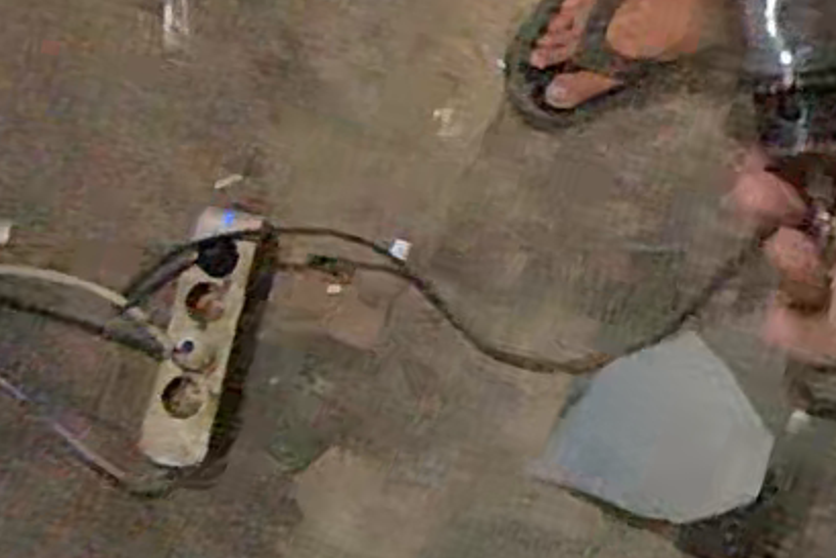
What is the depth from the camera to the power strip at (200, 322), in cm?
106.4
